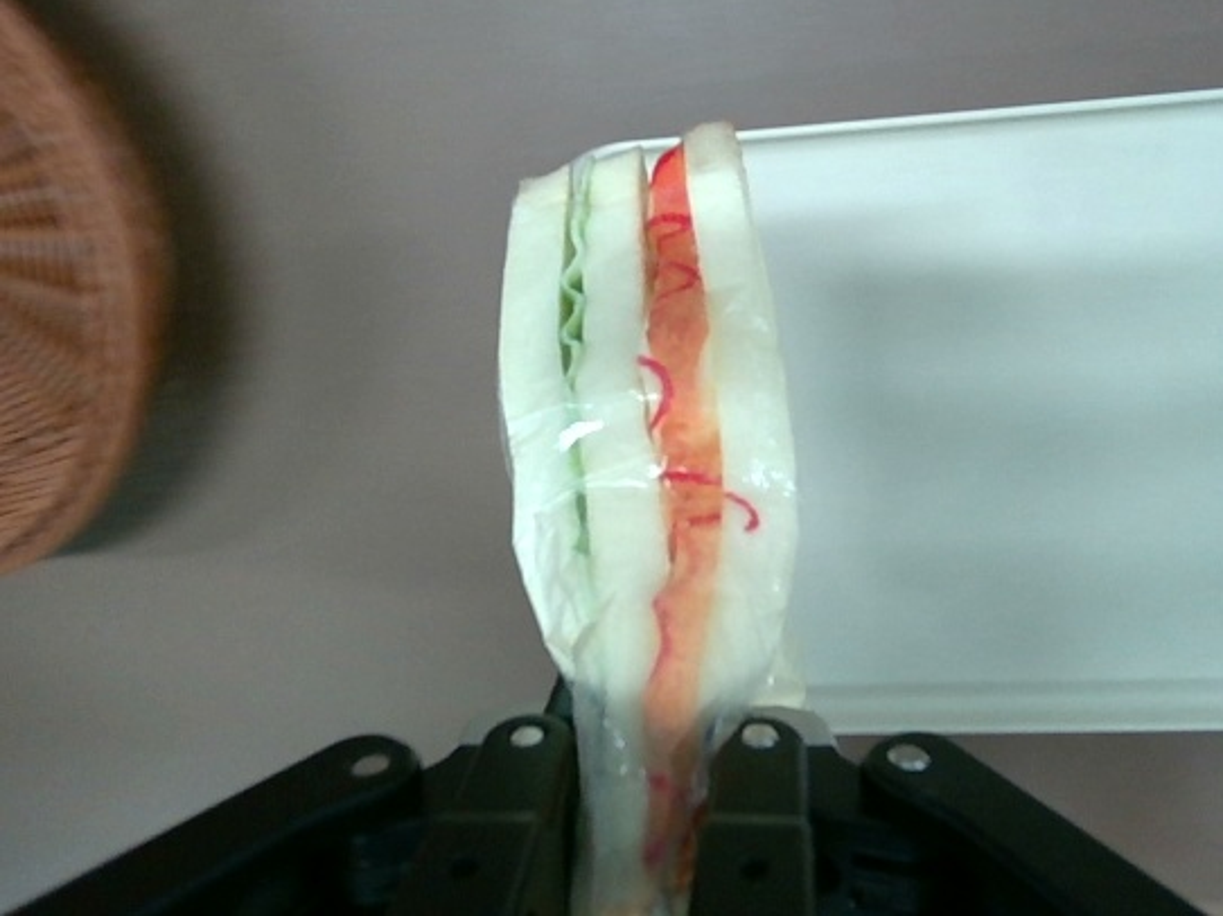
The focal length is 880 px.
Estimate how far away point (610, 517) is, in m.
0.140
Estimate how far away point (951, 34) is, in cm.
31.5
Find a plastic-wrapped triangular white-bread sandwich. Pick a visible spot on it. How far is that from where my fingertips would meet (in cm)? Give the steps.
Where the fingertips would meet: pixel (663, 666), depth ≈ 16.3 cm
Plastic-wrapped triangular white-bread sandwich: pixel (644, 386), depth ≈ 15.1 cm
Ahead = object depth − fingertip depth = 15.1 − 16.3 = -1.2 cm
Right of the fingertips ≈ -0.2 cm
Down from the fingertips ≈ -5.2 cm
Straight-line distance = √(ahead² + right² + down²) = √((-1.2)² + (-0.2)² + (-5.2)²) = 5.3 cm
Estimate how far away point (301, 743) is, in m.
0.445
